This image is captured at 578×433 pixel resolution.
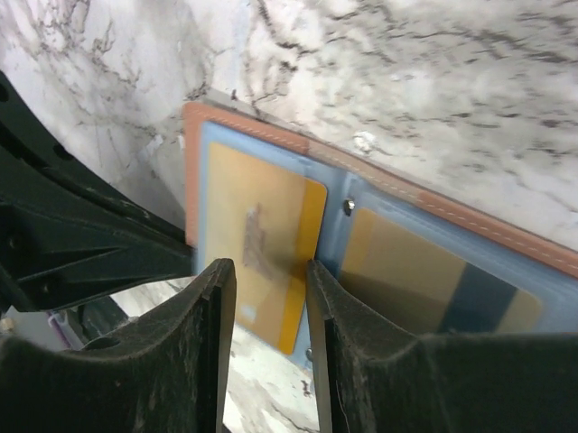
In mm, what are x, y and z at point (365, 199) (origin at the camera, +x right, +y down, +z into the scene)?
(24, -5, 126)

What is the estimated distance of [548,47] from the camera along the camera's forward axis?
3.43 inches

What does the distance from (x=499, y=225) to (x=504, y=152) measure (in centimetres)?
1.9

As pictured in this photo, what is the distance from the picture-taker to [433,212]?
0.11 meters

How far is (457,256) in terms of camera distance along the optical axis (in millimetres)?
111

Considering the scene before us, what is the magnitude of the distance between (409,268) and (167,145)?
13.6cm

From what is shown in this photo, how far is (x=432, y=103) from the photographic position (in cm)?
10.7

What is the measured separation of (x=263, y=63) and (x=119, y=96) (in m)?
0.11

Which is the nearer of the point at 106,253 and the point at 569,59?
the point at 569,59

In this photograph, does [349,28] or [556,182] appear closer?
[556,182]

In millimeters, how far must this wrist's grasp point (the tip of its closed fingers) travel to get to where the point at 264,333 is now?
48

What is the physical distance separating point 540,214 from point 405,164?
0.04 metres

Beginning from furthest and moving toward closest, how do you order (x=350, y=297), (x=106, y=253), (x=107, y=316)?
(x=107, y=316), (x=106, y=253), (x=350, y=297)

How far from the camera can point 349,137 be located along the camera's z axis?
0.418 ft

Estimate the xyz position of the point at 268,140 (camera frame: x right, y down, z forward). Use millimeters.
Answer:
(-8, -28, 146)

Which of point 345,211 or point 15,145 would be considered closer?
point 345,211

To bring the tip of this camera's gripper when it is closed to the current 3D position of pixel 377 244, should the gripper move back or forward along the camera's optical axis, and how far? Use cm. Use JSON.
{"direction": "back", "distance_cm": 2.2}

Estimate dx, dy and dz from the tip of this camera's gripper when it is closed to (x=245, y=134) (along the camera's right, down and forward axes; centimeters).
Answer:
(-0.9, -5.1, 0.1)

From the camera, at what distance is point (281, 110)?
0.470ft

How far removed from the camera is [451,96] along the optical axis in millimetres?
104

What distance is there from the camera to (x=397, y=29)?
0.352 feet

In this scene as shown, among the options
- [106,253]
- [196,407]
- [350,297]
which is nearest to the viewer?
[196,407]

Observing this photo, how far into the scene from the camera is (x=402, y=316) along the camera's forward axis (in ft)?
0.42

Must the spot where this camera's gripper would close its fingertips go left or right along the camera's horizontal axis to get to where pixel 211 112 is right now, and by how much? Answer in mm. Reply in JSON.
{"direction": "left", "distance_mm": 24}

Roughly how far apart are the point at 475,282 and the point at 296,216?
0.06m

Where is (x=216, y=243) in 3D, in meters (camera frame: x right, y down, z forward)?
(-0.033, 0.012, 0.177)

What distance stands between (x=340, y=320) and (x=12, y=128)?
153mm
